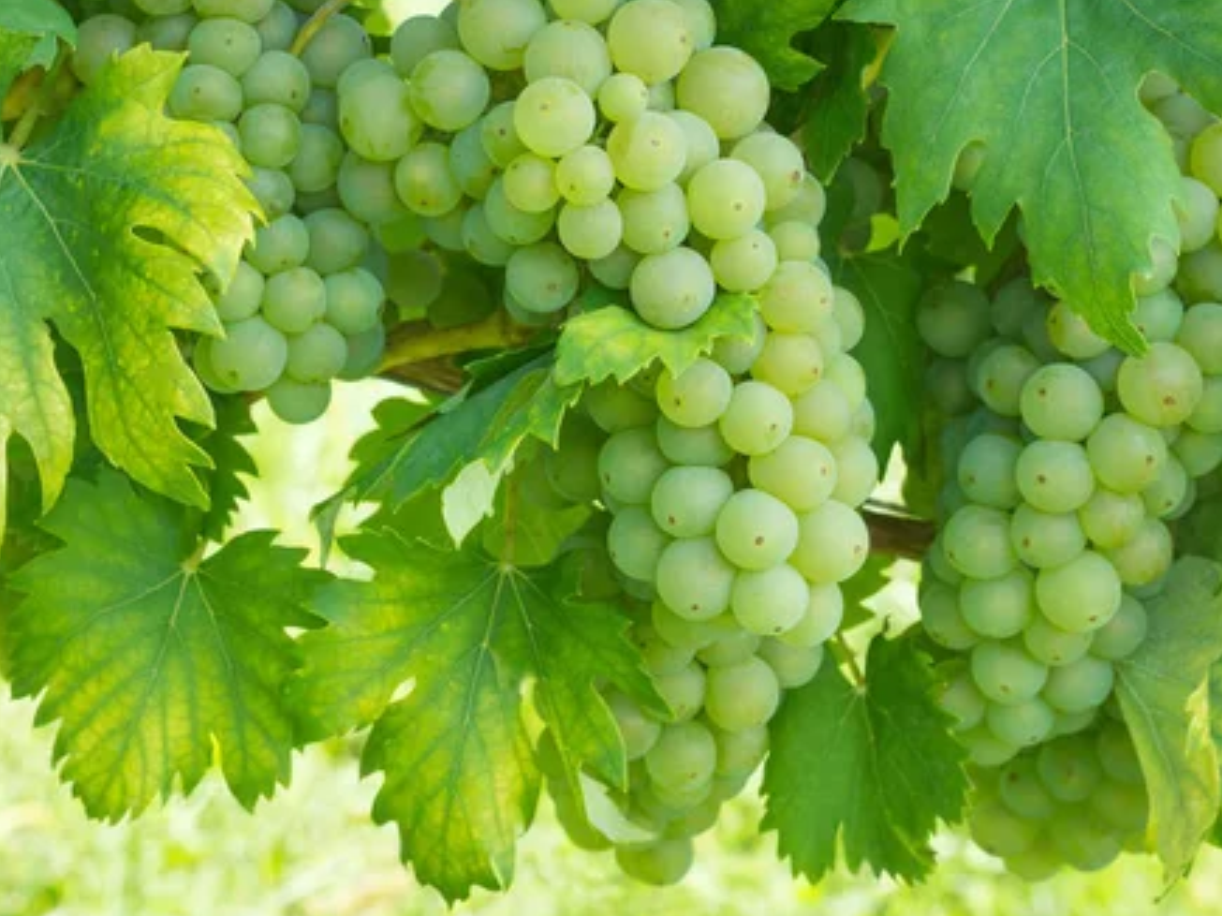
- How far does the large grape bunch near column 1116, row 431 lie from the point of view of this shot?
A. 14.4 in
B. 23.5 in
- B
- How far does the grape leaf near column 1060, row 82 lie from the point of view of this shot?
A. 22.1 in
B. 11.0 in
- A
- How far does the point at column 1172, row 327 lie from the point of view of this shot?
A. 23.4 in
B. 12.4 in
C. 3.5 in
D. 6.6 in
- A
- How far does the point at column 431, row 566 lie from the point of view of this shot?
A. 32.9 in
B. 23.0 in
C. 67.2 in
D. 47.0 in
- B
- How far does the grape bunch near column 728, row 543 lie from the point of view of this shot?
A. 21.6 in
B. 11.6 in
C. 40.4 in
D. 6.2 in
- A
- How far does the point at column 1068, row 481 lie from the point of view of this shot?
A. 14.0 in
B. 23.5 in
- B
